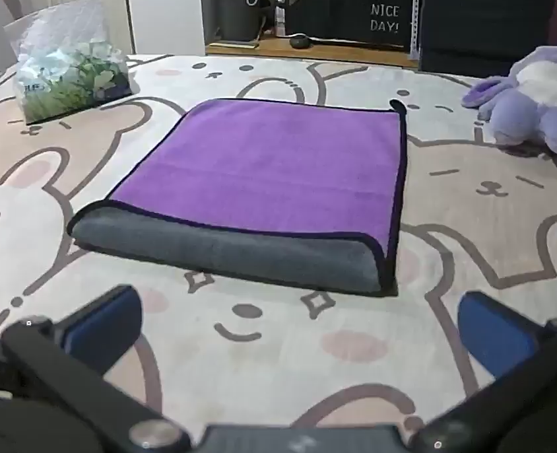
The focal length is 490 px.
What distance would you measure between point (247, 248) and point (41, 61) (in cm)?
46.5

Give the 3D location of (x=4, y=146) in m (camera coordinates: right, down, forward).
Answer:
(-0.384, -0.102, 0.605)

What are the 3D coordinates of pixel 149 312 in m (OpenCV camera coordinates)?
(-0.103, 0.070, 0.379)

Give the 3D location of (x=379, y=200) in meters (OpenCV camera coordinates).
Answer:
(0.099, -0.025, 0.477)

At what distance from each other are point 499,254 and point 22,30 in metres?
0.684

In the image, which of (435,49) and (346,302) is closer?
(346,302)

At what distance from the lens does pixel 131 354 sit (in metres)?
0.347

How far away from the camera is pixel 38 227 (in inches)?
18.44

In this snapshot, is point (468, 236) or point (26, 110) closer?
point (468, 236)

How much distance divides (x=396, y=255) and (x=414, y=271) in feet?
0.077

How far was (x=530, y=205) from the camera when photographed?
1.522 feet

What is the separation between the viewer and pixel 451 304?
14.66 inches

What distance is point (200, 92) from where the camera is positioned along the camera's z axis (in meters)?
0.706

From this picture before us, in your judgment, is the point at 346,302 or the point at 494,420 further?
the point at 346,302

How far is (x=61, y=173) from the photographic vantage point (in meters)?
0.548

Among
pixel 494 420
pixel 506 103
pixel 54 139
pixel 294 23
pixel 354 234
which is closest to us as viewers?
pixel 494 420

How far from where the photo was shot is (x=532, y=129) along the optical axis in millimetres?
514

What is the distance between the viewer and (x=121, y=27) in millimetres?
2413

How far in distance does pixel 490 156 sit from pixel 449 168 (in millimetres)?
64

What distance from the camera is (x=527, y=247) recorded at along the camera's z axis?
416 mm

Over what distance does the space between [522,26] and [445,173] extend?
3.098ft

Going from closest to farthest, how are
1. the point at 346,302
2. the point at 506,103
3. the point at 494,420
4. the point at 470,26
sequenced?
the point at 494,420 < the point at 346,302 < the point at 506,103 < the point at 470,26

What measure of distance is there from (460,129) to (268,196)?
280mm
